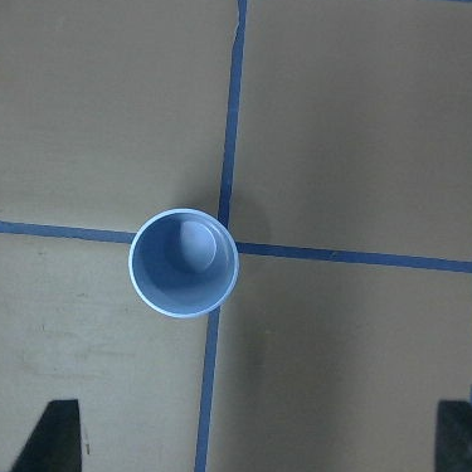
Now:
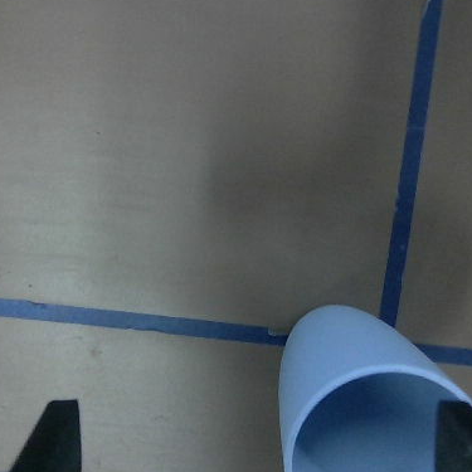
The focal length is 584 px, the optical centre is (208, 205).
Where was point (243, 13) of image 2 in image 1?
[127, 44]
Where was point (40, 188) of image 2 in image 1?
[7, 149]
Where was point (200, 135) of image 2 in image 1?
[103, 116]
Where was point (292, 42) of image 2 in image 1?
[156, 60]
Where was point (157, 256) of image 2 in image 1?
[79, 190]
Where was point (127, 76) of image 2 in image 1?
[59, 81]
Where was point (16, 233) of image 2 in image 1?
out of view
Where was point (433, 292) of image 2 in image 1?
[249, 210]
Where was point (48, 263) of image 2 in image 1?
[11, 196]
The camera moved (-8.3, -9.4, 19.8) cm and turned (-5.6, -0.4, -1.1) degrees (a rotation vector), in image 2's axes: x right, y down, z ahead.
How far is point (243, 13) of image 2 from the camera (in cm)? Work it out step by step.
In image 1: (127, 44)
Lens distortion: small
Without the rotation = (127, 44) rotated by (5.6, 0.4, 1.1) degrees = (132, -21)
Parallax in x = 132 - 243 = -111 px
Pixels from centre = 132 - 208 = -76 px
Depth = (focal length * move right - pixels from centre * move ahead) / parallax = (584 * (-8.3) - (-76) * 19.8) / (-111) = (-4847.2 - (-1504.8)) / (-111) = -3342.4 / (-111) = 30.1 cm
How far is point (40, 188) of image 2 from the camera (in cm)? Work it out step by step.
In image 1: (7, 149)
Lens distortion: small
Without the rotation = (7, 149) rotated by (5.6, 0.4, 1.1) degrees = (10, 87)
Parallax in y = 87 - 188 = -101 px
Pixels from centre = 87 - 205 = -118 px
Depth = (focal length * move down - pixels from centre * move ahead) / parallax = (584 * (-9.4) - (-118) * 19.8) / (-101) = (-5489.6 - (-2336.4)) / (-101) = -3153.2 / (-101) = 31.2 cm
